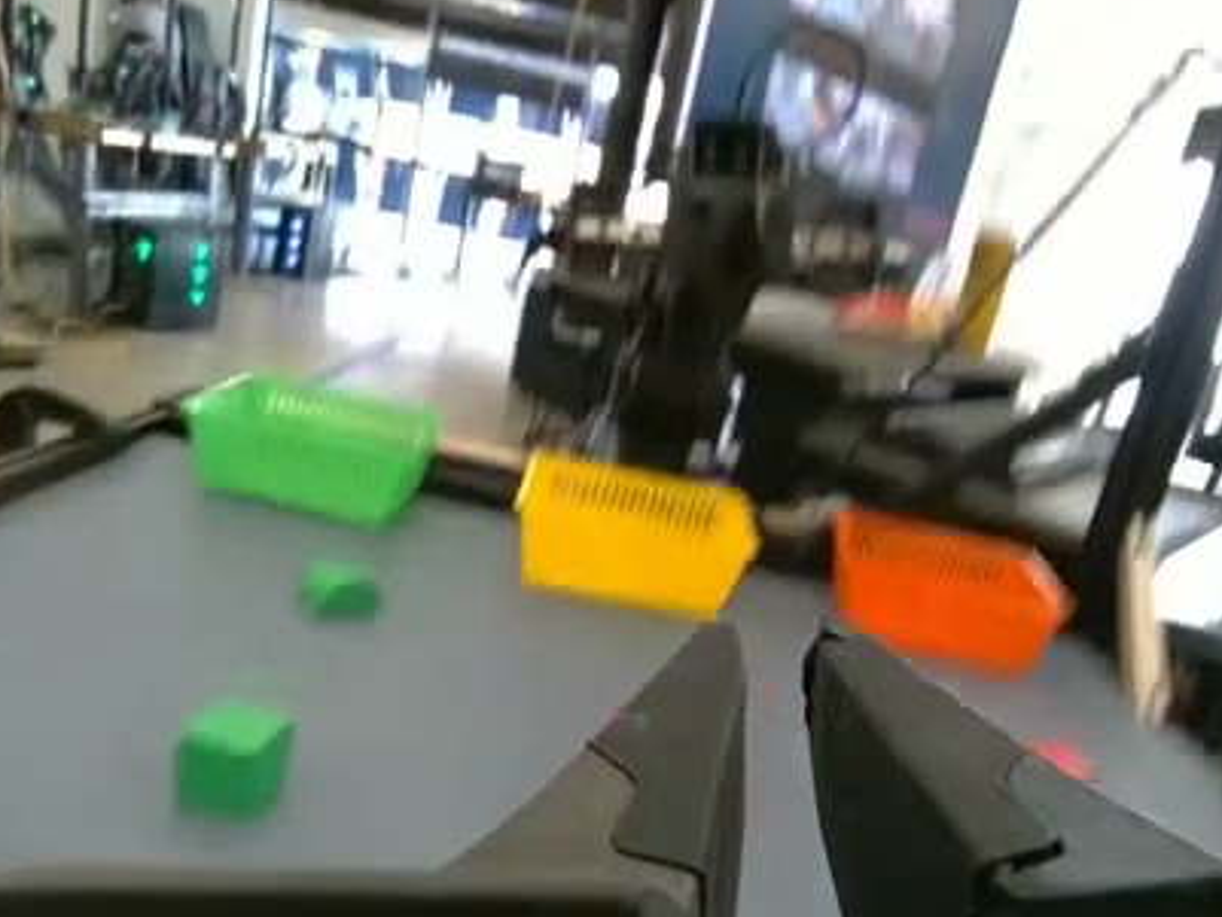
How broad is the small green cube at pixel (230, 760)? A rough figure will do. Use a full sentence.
Side to side, the width of the small green cube at pixel (230, 760) is about 38 mm.
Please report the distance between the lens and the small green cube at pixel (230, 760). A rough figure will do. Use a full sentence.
As far as I can tell, the small green cube at pixel (230, 760) is 353 mm from the camera.
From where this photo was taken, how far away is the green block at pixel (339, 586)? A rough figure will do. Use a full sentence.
The scene depth at the green block at pixel (339, 586) is 525 mm.
